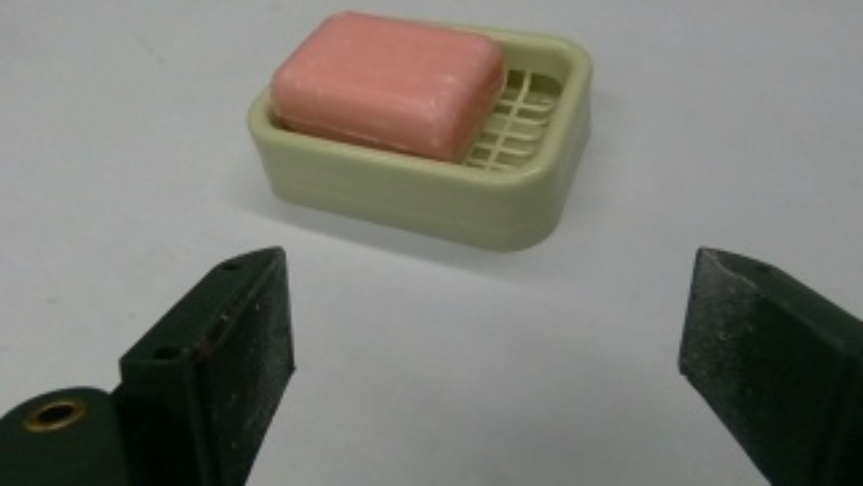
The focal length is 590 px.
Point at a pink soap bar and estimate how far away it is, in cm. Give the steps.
Location: (389, 82)
Edges: (283, 63), (492, 103)
Apparent span = sqrt((492 - 283)**2 + (103 - 63)**2) = 213 px
Actual span ~ 7.9 cm
Distance = focal length * actual span / apparent span = 590 * 7.9 / 213 = 21.9 cm
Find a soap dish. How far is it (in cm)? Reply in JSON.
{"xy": [484, 201], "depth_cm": 19.5}
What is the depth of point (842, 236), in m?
0.200
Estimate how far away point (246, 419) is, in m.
0.083
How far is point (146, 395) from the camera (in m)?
0.068
